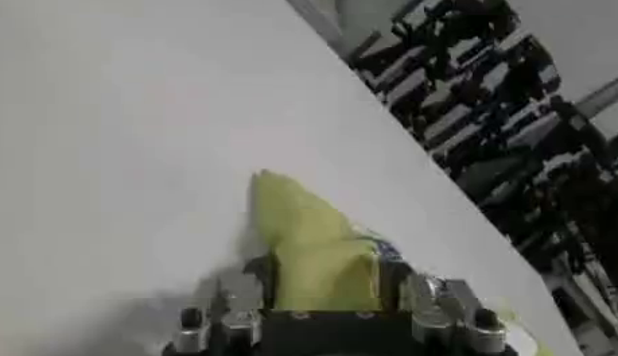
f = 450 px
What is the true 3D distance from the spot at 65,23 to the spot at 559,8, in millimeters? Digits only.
1869
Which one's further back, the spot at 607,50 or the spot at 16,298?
spot at 607,50
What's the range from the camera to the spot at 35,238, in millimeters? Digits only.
138
